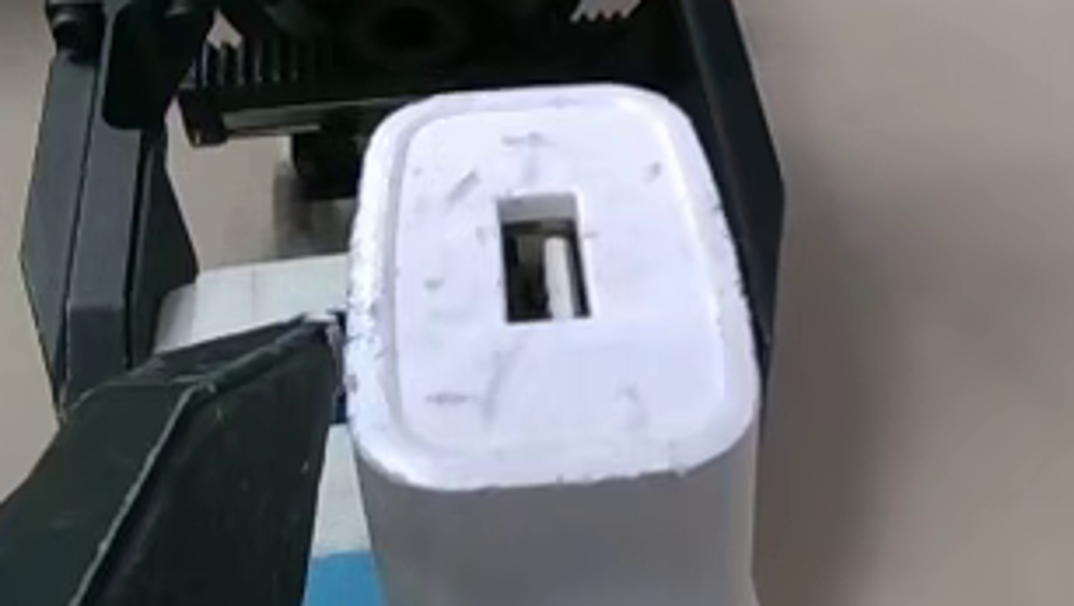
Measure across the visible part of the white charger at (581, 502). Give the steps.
True size ≈ 2.4 cm
Endpoints: (365, 502), (750, 502)
Size in pixels = 750 - 365 = 385 px
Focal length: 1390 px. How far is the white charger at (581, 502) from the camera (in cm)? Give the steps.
Distance = focal length * true size / size in pixels = 1390 * 2.4 / 385 = 8.7 cm
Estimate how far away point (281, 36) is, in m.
0.19
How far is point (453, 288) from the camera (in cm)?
9.2
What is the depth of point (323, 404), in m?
0.11
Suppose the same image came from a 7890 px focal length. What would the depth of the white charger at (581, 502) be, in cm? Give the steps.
Distance = focal length * true size / size in pixels = 7890 * 2.4 / 385 = 49.2 cm
